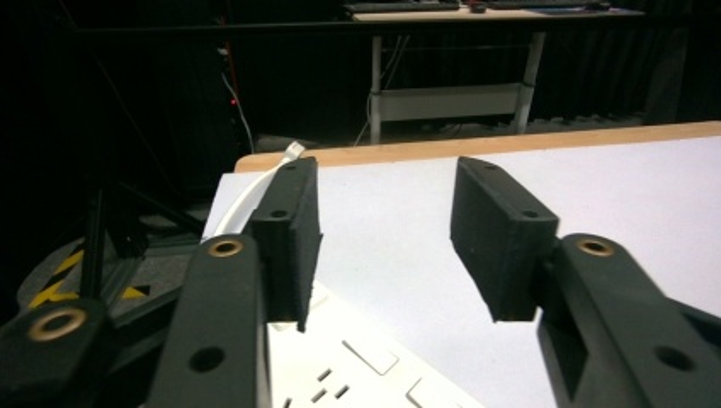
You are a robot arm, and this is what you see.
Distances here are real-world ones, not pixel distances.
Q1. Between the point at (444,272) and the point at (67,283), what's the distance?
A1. 145.6 cm.

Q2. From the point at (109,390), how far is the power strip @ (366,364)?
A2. 14.5 cm.

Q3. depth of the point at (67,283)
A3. 125.5 cm.

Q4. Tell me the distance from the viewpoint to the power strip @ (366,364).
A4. 19.0 cm.

